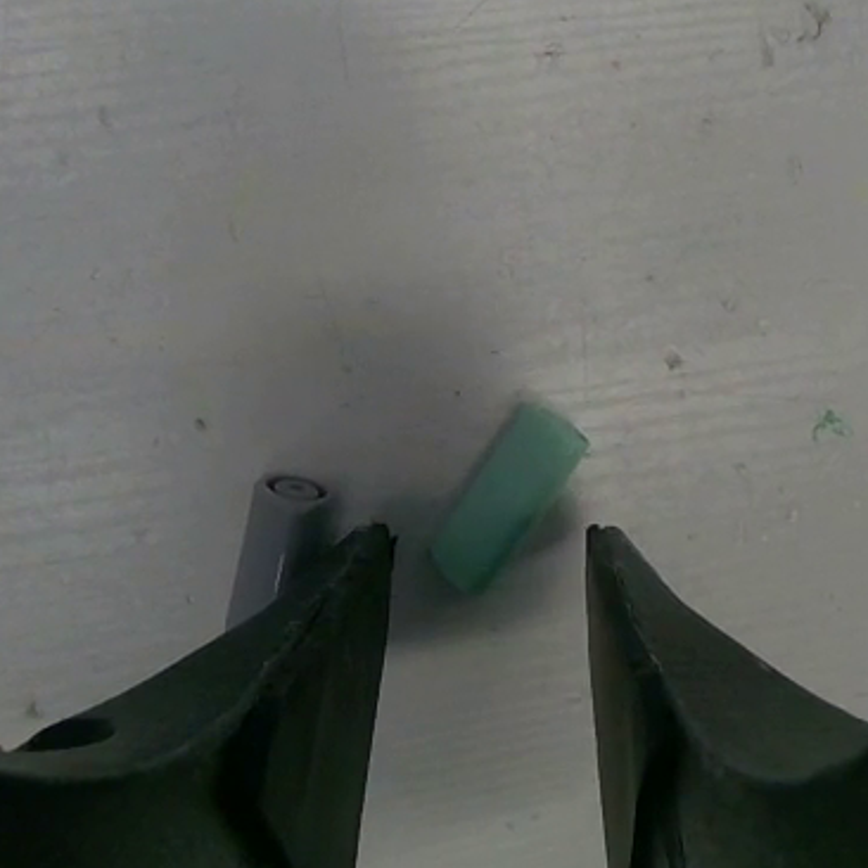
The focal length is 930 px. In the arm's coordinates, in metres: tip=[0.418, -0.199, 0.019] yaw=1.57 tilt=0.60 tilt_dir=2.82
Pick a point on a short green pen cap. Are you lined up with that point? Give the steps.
Short green pen cap: at (508, 494)
Going straight down, the gripper lands at: (491, 532)
Gap right in the image ~ 0.003 m
Gap up in the image ~ 0.007 m
Image right, in the arm's axes = (cos(yaw), sin(yaw)) = (cos(1.57), sin(1.57)) = (0.001, 1.000)
Image up, in the arm's axes = (-sin(yaw), cos(yaw)) = (-1.000, 0.001)
Move = gap right * image right + gap up * image up = 0.003 * (0.001, 1.000) + 0.007 * (-1.000, 0.001) = (-0.007, 0.003) m
New position = tip + move = (0.418, -0.199) + (-0.007, 0.003) = (0.411, -0.196) m
Distance to move = sqrt((-0.007)**2 + 0.003**2) = 0.008 m
Lined up (within 0.02 m)? 0.008 < 0.02, so yes
